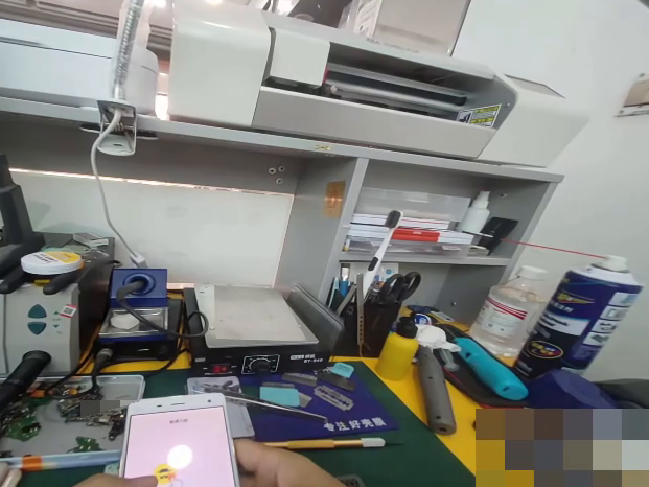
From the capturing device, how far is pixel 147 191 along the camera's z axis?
486 mm

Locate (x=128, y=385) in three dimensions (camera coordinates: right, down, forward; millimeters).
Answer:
(-196, 188, 298)

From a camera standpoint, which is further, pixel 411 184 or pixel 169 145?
pixel 411 184

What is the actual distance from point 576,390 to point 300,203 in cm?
45.3

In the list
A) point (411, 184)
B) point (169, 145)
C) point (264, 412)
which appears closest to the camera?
point (264, 412)

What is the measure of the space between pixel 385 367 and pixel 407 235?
0.732ft

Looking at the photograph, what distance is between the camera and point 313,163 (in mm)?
523

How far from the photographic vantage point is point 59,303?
260 millimetres

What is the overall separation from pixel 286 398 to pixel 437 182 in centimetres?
48.0

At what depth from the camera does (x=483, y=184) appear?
64.4cm

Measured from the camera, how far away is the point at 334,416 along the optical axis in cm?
33.5

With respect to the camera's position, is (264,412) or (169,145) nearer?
(264,412)

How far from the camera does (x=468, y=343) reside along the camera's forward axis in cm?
50.6

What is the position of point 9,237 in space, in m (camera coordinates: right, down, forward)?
(-0.315, -0.009, 0.278)

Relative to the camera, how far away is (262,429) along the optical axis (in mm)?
290

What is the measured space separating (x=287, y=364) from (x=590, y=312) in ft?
1.167

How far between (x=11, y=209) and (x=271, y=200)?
35.3 cm

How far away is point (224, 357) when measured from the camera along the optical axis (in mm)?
340

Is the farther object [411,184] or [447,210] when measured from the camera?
[411,184]

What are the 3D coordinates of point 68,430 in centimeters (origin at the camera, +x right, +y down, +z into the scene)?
(-21.3, 20.8, 23.9)

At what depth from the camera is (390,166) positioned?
560 millimetres

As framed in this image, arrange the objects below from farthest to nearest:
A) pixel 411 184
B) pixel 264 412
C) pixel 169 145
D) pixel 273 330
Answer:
pixel 411 184 → pixel 169 145 → pixel 273 330 → pixel 264 412

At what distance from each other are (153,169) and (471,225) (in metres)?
0.535
